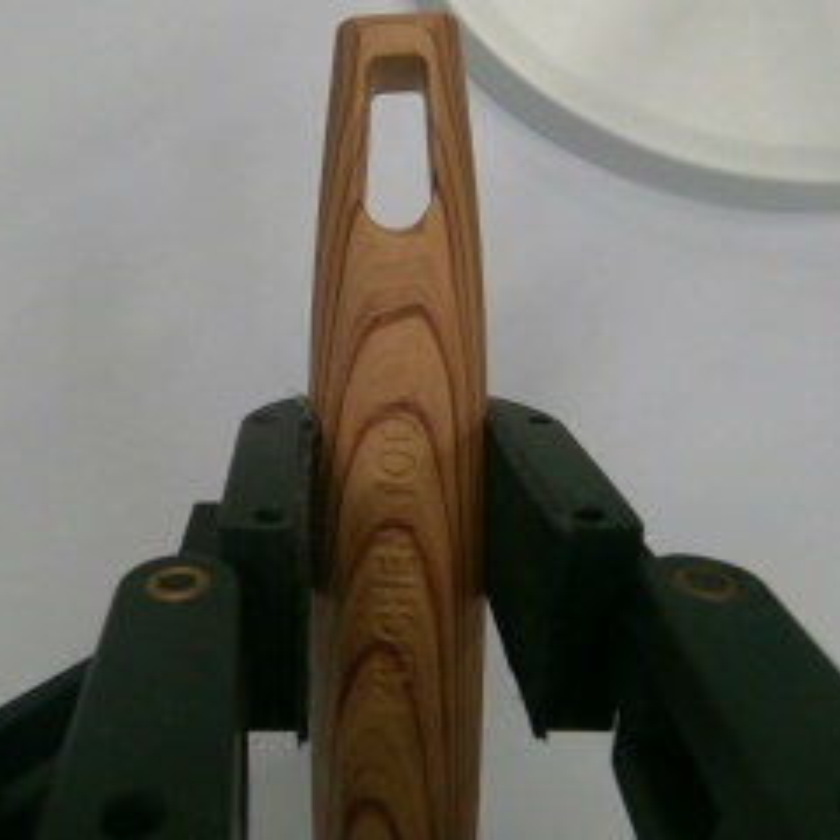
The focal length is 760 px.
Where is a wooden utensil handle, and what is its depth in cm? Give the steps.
Location: (397, 351)
Edge pixels: (320, 427), (484, 427)
Apparent size = 484 - 320 = 164 px
True size ≈ 2.1 cm
Distance = focal length · true size / apparent size = 760 · 2.1 / 164 = 9.7 cm
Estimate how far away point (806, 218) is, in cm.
19.6
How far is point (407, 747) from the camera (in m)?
0.091
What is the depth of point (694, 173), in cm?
19.2
